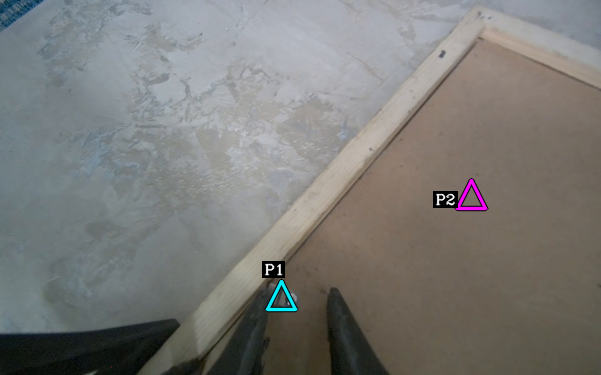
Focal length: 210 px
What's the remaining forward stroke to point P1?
0.4in
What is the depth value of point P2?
4.6in
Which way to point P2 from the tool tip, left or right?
right
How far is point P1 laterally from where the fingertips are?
0.3in to the left
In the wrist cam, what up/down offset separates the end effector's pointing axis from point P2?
1.2in up
